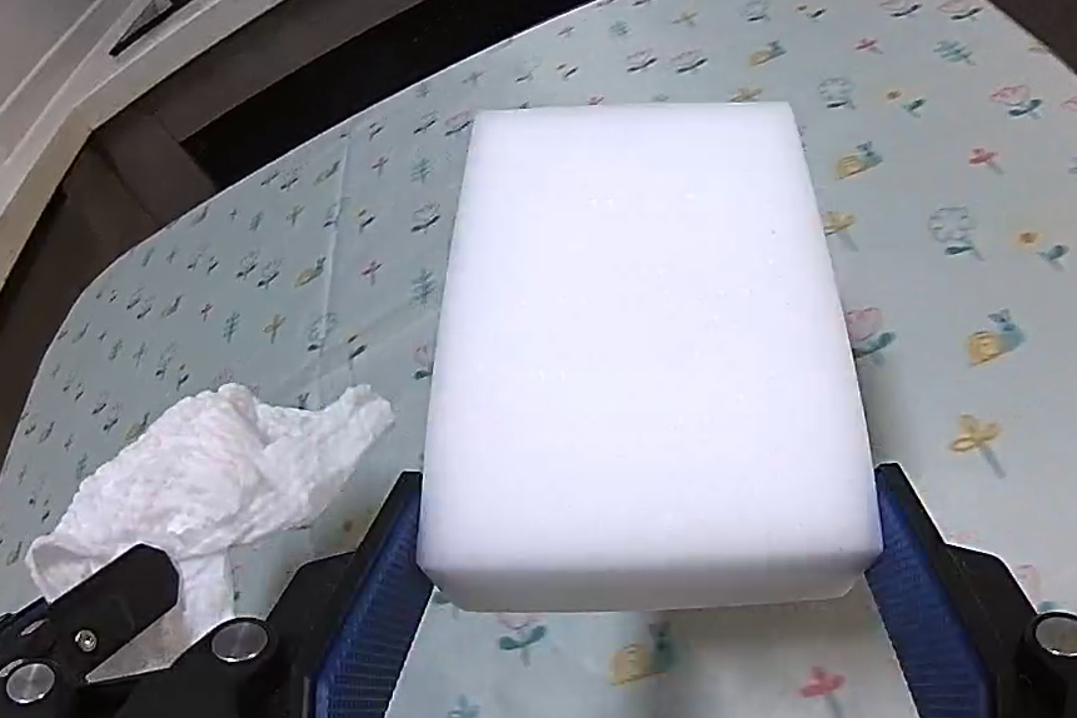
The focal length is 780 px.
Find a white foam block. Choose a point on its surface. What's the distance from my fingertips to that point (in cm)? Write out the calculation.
Where the fingertips would meet: pixel (658, 506), depth ≈ 12.9 cm
White foam block: pixel (639, 328), depth ≈ 12.7 cm
Forward = object depth - fingertip depth = 12.7 - 12.9 = -0.2 cm
Right of the fingertips ≈ -0.3 cm
Down from the fingertips ≈ -3.1 cm
Distance = √(forward² + right² + down²) = √((-0.2)² + (-0.3)² + (-3.1)²) = 3.1 cm
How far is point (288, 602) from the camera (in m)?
0.084
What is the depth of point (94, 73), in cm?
75.9
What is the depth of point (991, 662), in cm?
7.1
